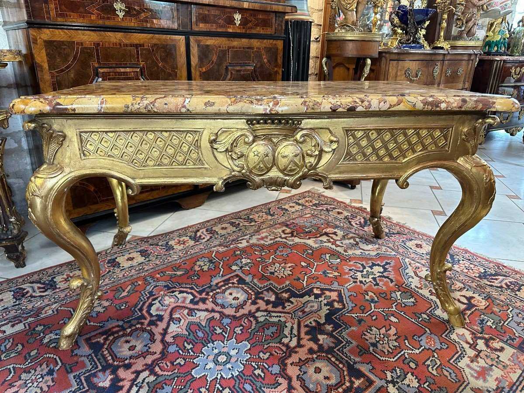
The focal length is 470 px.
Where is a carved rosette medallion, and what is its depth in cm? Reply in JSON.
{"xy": [272, 153], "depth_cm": 140.4}
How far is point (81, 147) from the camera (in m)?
1.359
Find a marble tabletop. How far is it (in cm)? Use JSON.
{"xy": [259, 99], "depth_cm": 131.3}
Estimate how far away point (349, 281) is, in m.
1.978
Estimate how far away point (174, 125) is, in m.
1.357
